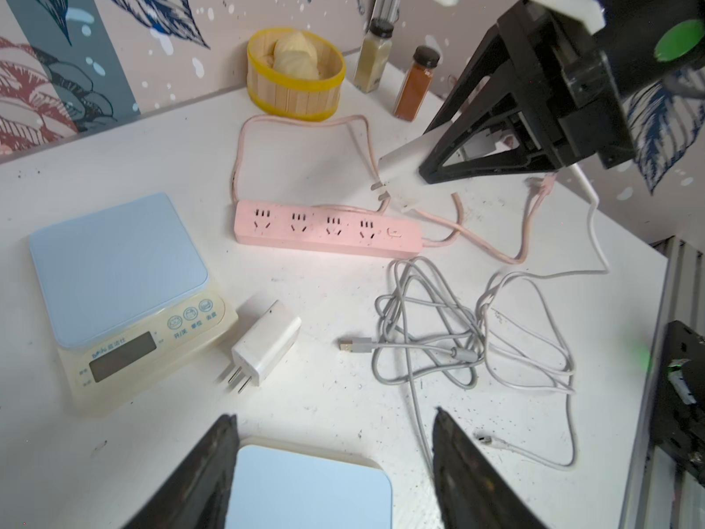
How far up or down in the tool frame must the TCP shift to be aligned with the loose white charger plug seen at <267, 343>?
8.3 cm down.
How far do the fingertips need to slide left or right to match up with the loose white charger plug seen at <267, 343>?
5.1 cm left.
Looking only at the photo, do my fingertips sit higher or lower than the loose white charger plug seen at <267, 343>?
Lower.
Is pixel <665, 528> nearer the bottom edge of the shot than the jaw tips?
Yes.
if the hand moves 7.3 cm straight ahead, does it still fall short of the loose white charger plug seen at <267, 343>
Yes.
